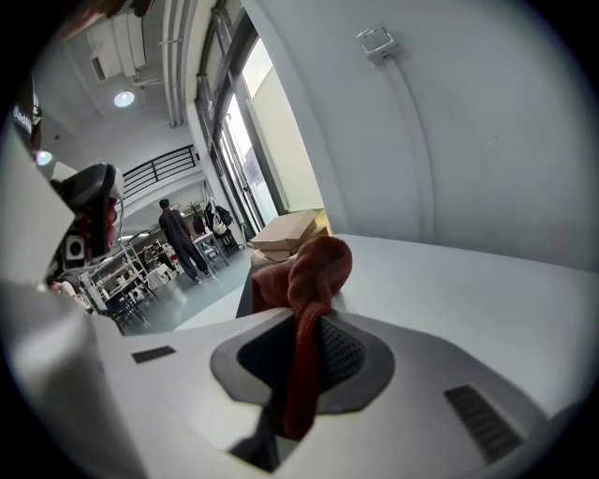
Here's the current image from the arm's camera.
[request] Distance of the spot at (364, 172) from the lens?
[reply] 0.37m.
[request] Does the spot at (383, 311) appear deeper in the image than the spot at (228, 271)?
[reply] No.
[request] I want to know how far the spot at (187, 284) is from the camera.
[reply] 2.54m.
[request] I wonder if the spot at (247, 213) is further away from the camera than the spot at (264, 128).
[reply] Yes.
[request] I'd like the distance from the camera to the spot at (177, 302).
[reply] 2.00m.
